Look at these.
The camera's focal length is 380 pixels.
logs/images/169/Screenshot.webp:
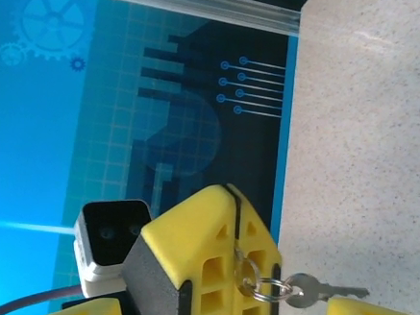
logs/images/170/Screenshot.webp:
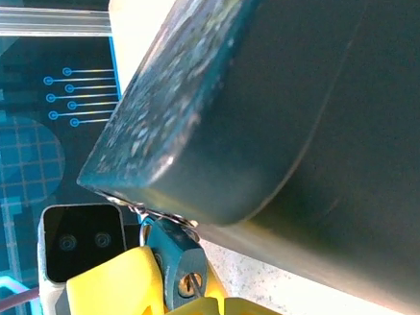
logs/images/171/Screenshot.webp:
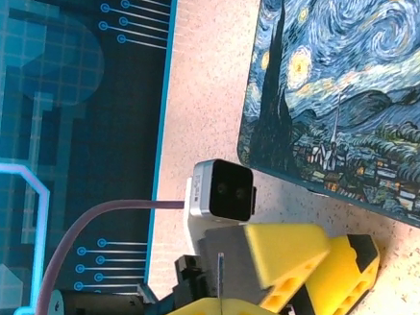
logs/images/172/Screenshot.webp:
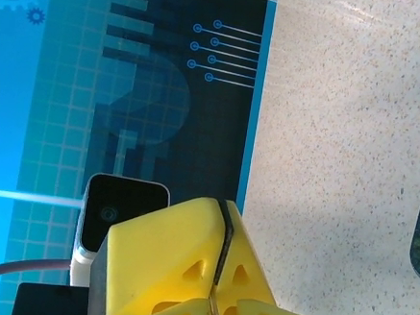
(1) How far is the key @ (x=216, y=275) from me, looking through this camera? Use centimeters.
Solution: 9.6cm, roughly.
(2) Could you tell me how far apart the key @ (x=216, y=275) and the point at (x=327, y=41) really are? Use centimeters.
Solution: 46.5cm
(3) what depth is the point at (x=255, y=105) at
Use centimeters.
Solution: It's 77.5cm away.
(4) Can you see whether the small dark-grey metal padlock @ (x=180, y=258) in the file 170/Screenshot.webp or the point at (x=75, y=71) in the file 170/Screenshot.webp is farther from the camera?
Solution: The point at (x=75, y=71) in the file 170/Screenshot.webp is the farther one.
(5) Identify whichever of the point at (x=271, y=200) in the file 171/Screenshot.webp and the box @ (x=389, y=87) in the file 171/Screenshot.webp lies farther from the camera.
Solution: The point at (x=271, y=200) in the file 171/Screenshot.webp is further.
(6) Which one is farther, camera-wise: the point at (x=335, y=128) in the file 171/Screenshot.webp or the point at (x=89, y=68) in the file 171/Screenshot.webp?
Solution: The point at (x=89, y=68) in the file 171/Screenshot.webp is further.
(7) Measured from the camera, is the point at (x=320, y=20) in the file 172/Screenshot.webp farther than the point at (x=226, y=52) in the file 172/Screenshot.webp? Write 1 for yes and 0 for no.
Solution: 0
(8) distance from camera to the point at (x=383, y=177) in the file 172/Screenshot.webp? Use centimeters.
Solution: Close to 34.1cm.
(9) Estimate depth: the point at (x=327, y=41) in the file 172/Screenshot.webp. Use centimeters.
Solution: The point at (x=327, y=41) in the file 172/Screenshot.webp sits about 49.6cm away.
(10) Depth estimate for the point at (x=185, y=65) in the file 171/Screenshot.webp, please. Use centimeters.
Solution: Around 66.2cm.
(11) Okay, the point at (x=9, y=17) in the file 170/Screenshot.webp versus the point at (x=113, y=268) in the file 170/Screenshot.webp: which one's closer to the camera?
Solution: Going with the point at (x=113, y=268) in the file 170/Screenshot.webp.
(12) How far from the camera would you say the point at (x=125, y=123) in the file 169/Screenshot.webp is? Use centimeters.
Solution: Looks like 76.0cm.
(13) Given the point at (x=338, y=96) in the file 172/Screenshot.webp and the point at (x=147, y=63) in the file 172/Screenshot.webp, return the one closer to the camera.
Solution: The point at (x=338, y=96) in the file 172/Screenshot.webp is closest.
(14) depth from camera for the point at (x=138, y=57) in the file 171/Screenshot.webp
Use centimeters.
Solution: About 81.4cm from the camera.
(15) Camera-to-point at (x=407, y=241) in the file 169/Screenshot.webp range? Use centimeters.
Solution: Around 36.0cm.
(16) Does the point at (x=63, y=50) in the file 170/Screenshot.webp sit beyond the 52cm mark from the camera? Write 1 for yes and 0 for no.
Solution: 1
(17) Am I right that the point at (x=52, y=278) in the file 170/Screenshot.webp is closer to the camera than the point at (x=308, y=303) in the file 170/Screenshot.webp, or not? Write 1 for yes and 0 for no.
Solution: 1
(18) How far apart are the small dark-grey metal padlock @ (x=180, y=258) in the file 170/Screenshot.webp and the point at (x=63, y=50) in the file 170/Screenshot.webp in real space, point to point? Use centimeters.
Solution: Just about 79.4cm.
